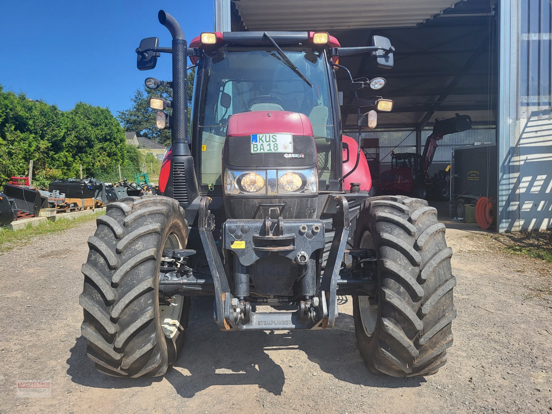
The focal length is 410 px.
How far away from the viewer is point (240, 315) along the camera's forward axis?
243 cm

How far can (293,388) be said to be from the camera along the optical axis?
2775 mm

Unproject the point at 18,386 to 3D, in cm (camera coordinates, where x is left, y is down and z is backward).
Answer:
(178, 124, -283)

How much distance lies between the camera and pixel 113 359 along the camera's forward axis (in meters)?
2.48

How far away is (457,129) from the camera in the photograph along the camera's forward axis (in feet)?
55.5

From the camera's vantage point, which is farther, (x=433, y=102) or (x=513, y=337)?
(x=433, y=102)

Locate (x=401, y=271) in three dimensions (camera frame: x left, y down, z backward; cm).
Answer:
(-77, 39, -250)

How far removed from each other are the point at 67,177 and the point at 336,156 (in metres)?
20.1

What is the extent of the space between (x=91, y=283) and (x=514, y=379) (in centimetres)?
294

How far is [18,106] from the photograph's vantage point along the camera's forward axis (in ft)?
55.3

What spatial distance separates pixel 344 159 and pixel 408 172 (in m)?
16.3

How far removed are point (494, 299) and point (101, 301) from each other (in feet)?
14.1

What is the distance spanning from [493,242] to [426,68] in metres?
10.1

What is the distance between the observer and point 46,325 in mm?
4055

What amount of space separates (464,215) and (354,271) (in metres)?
10.0

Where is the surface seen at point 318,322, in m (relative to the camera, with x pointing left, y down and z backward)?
(-0.25, 0.68, -2.43)

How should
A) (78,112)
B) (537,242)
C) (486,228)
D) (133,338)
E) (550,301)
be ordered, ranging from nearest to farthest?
(133,338), (550,301), (537,242), (486,228), (78,112)

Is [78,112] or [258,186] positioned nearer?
[258,186]

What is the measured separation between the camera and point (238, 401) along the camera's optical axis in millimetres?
2621

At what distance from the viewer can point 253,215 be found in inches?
113

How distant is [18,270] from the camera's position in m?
6.37

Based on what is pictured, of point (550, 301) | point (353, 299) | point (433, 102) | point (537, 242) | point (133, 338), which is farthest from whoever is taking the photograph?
point (433, 102)

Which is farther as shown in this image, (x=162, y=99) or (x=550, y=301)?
(x=550, y=301)
